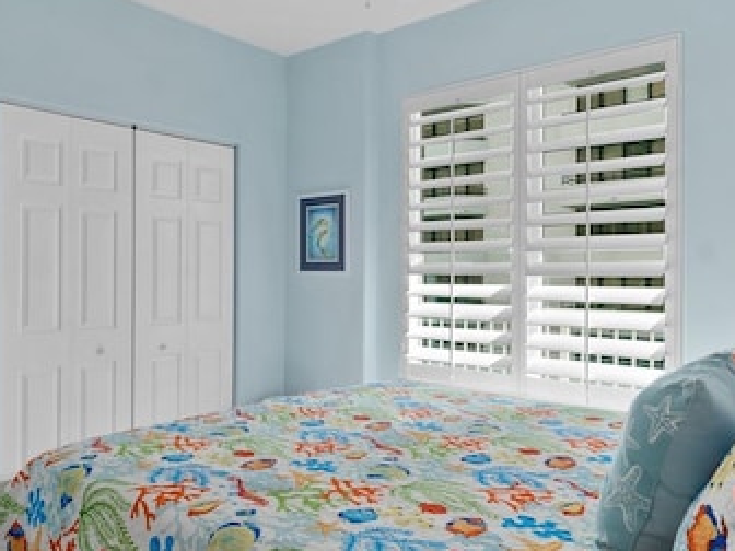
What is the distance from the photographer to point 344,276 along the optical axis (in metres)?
4.07

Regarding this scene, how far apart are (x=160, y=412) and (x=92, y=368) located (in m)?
0.53

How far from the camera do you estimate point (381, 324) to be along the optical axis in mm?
4010

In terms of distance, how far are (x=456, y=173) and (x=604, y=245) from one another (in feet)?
2.98

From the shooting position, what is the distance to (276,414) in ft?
7.40

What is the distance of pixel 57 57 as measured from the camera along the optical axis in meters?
3.11

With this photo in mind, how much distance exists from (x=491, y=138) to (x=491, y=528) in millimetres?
2664

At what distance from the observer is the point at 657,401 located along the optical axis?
119 centimetres

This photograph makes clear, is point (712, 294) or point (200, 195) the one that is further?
point (200, 195)

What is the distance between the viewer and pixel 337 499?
145 centimetres

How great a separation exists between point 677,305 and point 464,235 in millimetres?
1076

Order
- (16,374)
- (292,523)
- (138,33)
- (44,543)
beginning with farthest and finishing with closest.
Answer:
(138,33)
(16,374)
(44,543)
(292,523)

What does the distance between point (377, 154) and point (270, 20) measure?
38.9 inches

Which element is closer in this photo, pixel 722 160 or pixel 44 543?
pixel 44 543

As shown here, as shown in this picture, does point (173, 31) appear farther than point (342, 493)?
Yes

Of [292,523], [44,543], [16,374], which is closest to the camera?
[292,523]

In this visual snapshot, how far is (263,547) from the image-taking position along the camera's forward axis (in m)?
1.18

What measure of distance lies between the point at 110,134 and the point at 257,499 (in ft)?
8.45

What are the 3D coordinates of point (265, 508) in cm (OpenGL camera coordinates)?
(-22, -49, -135)

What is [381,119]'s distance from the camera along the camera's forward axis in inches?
159

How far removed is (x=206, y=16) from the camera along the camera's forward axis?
3.66 meters

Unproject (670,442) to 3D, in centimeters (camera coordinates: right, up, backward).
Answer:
(48, -27, -114)

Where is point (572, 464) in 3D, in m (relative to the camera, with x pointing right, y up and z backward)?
(0.52, -0.49, -1.79)
